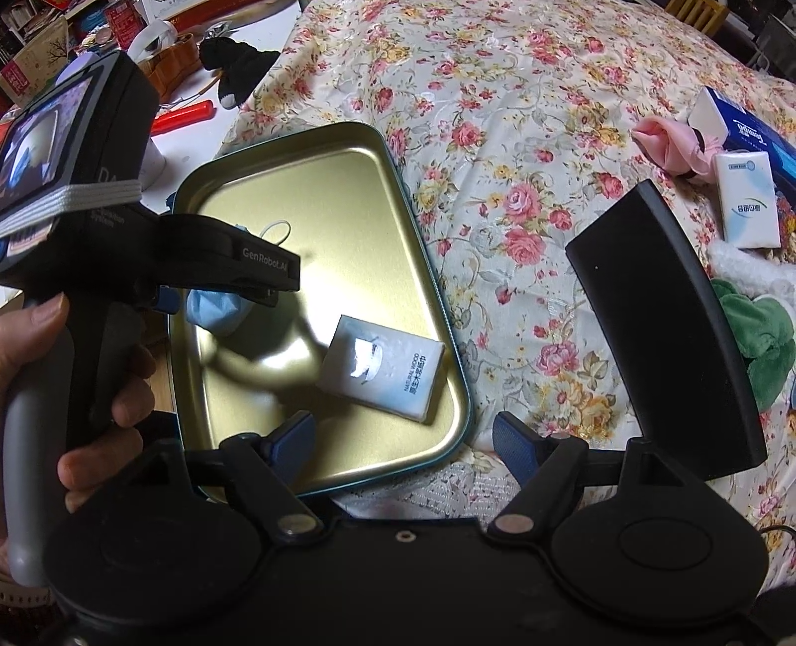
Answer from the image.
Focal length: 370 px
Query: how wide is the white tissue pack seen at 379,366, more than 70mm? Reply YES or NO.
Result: NO
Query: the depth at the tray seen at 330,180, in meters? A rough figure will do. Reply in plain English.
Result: The tray seen at 330,180 is at a depth of 0.31m.
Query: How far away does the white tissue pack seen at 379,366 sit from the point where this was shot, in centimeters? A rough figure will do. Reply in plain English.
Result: The white tissue pack seen at 379,366 is at a depth of 23cm.
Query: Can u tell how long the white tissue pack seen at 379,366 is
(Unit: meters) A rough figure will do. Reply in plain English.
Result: In the real world, the longest dimension of the white tissue pack seen at 379,366 is about 0.07m.
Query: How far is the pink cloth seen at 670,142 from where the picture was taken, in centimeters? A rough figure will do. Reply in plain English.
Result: Along the camera's viewing axis, the pink cloth seen at 670,142 is 20cm out.
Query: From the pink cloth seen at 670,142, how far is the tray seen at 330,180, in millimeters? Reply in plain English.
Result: The estimated distance from the tray seen at 330,180 to the pink cloth seen at 670,142 is 290mm.
